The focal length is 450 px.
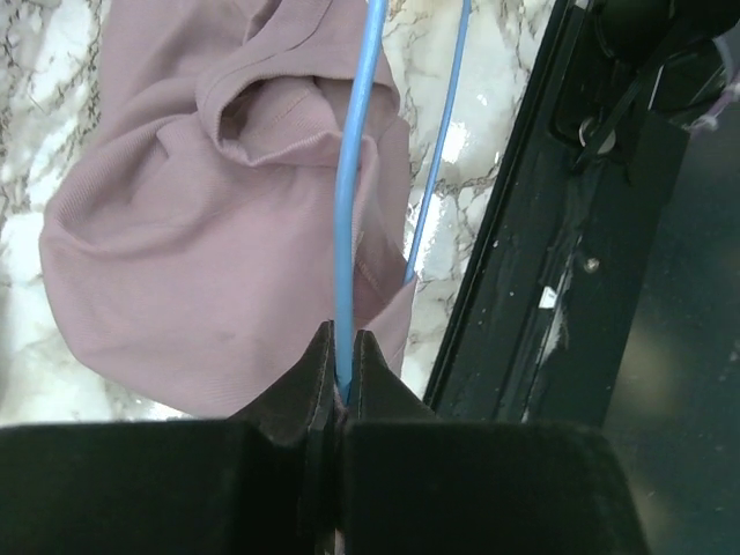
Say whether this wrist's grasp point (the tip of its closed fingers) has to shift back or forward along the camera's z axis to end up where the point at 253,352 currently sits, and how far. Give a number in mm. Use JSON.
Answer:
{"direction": "forward", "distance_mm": 70}

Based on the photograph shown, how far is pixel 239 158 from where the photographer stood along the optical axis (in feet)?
0.73

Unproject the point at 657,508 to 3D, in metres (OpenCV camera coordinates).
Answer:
(0.208, 0.165, 0.328)

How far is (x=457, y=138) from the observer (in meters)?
0.32

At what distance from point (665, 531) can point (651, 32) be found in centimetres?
35.3

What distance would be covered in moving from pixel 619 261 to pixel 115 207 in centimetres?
33.6

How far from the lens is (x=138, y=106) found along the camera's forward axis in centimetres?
24.3

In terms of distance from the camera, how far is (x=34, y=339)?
0.26 m

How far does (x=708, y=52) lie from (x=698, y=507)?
36.1 cm

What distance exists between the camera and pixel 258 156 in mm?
229

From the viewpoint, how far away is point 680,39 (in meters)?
0.29

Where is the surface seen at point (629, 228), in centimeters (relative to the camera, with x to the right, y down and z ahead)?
(19.5, -4.2, 34.2)

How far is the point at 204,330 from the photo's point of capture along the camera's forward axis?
0.22 metres

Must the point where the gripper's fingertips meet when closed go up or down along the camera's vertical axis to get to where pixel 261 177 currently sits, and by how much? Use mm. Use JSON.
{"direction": "up", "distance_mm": 75}

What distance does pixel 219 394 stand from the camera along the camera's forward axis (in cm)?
21.0

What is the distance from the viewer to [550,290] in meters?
0.33

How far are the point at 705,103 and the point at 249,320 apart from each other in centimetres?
39.8

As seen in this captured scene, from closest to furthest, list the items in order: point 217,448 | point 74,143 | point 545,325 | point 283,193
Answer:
point 217,448, point 283,193, point 74,143, point 545,325

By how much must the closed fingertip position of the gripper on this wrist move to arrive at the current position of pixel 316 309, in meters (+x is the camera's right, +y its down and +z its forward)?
(-0.022, -0.005, 0.081)

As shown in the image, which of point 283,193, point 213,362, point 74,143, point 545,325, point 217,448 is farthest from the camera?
point 545,325

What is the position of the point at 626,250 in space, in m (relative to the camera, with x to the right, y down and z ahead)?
(0.191, -0.025, 0.340)

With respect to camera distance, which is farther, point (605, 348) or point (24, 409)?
point (605, 348)

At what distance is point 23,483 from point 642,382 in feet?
1.25

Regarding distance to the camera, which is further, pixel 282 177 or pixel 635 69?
pixel 635 69

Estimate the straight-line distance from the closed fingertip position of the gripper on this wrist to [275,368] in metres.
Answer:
0.08

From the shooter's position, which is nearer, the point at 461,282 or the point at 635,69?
the point at 461,282

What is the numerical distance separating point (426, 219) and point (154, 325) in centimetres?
18.3
